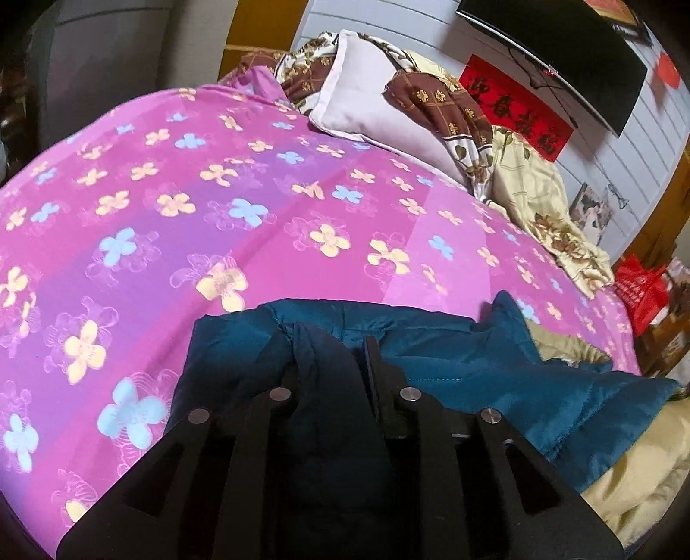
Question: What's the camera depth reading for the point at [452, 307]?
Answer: 23.3 centimetres

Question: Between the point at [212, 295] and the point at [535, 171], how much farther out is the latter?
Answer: 52.2 centimetres

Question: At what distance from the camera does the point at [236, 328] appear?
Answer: 14.2 centimetres

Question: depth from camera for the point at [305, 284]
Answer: 19.5 centimetres

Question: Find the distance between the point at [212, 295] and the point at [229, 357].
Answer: 5.1 centimetres

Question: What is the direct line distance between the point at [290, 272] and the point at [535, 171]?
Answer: 94.0 centimetres

